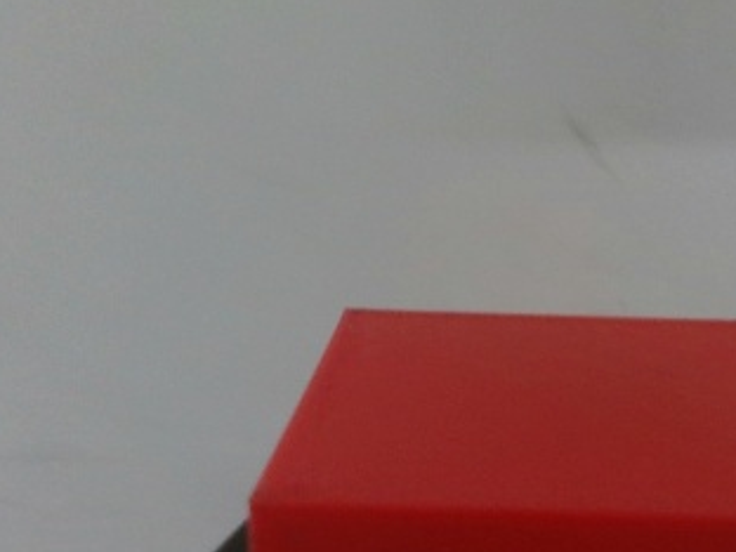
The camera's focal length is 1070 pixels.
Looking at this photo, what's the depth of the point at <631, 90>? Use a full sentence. From where the picture was taken, the point at <631, 90> is about 19 cm away.
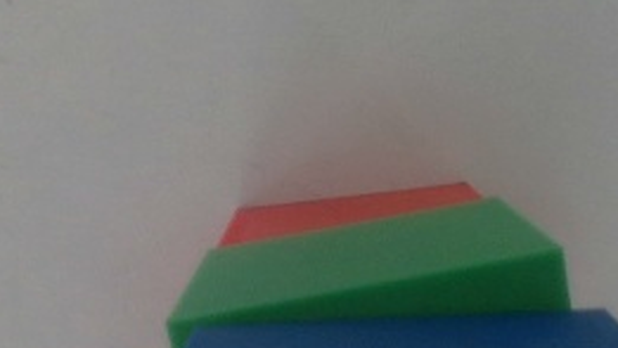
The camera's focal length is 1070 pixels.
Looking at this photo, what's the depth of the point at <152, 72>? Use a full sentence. From where the picture was taken, the point at <152, 72> is about 23 cm away.
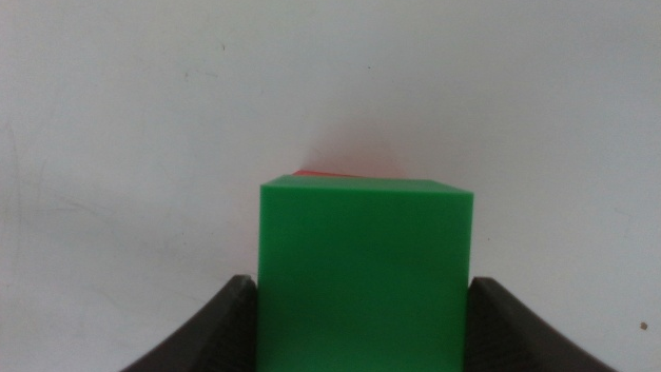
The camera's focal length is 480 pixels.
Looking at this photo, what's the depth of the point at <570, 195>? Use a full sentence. From where the picture was taken, the point at <570, 195> is about 21 cm away.
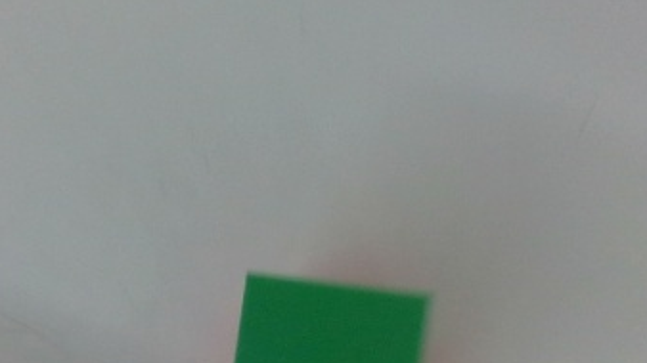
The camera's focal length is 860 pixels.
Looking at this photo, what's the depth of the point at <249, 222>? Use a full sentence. From where the picture was taken, the point at <249, 222> is about 34 cm away.
